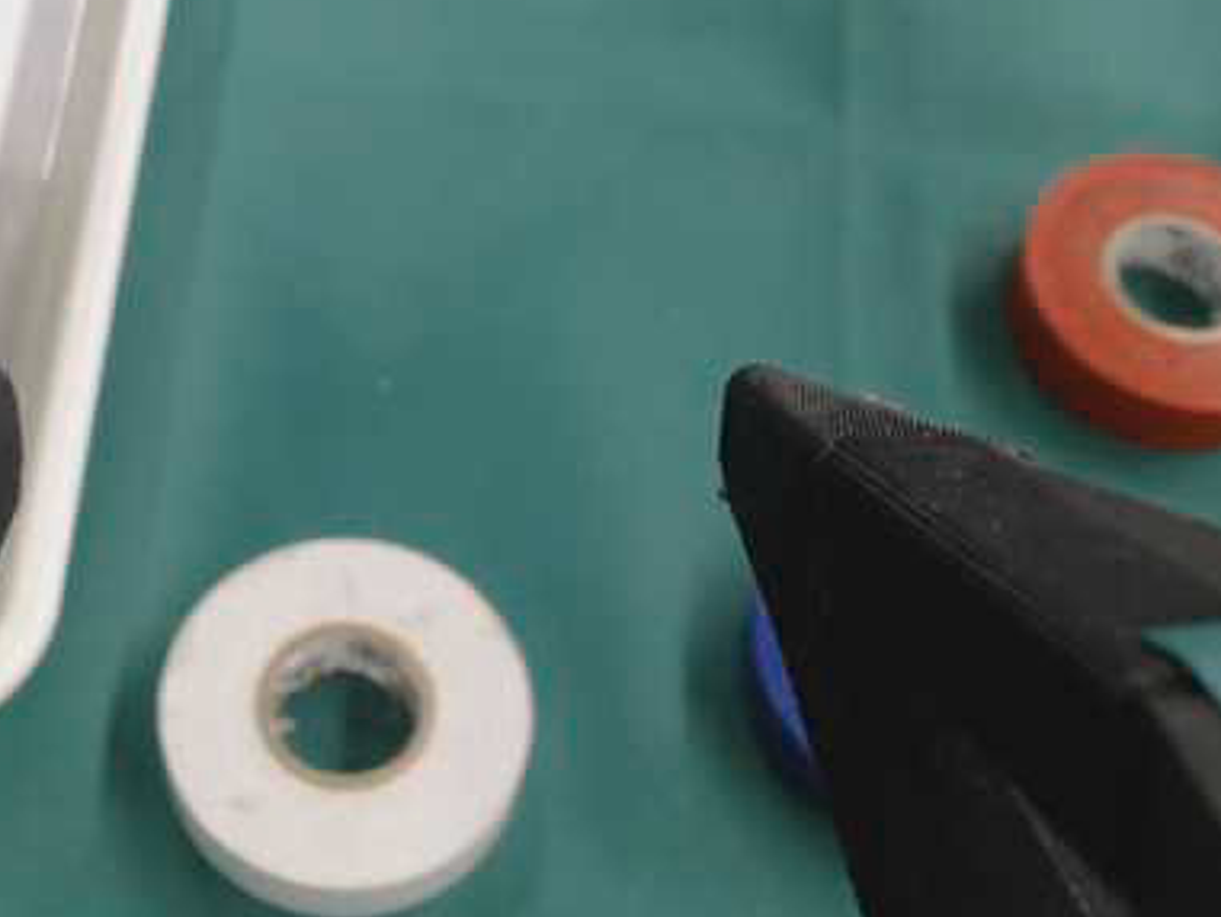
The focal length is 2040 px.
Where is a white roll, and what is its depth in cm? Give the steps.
Location: (318, 841)
Edges: (311, 545), (385, 912)
Size in the image = sqrt((385 - 311)^2 + (912 - 545)^2) = 374 px
Real size: about 7.8 cm
Distance = focal length * real size / size in the image = 2040 * 7.8 / 374 = 42.5 cm
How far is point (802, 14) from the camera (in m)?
0.544
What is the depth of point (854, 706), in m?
0.138
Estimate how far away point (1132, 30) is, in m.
0.546
